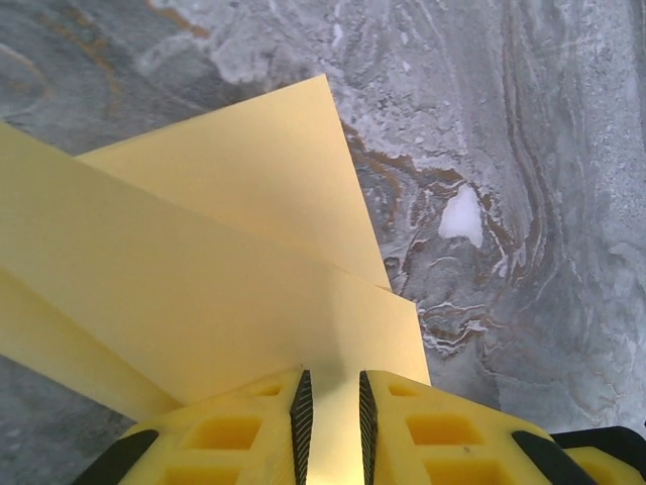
The paper at (223, 263) is how far from the camera? Answer in a sentence.
Answer:
That's 7.9 centimetres.
Pixel (244, 133) is how far from the camera? Answer in a sentence.
Answer:
That's 8.0 centimetres.
Pixel (273, 414) is how far from the camera? Answer in a sentence.
Answer:
That's 6.8 centimetres.
Pixel (239, 153) is how far from the camera? Answer in a sentence.
Answer:
That's 7.9 centimetres.
Pixel (331, 74) is how far from the camera? Answer in a sentence.
Answer:
That's 9.1 centimetres.
Pixel (545, 57) is how far from the camera? Answer in a sentence.
Answer:
That's 13.8 centimetres.
Depth reading at pixel (101, 180)? Tell me briefly.
Answer:
Around 6.6 centimetres.
Let me know the depth of pixel (476, 238). Tell me briefly.
Answer:
Roughly 12.7 centimetres.
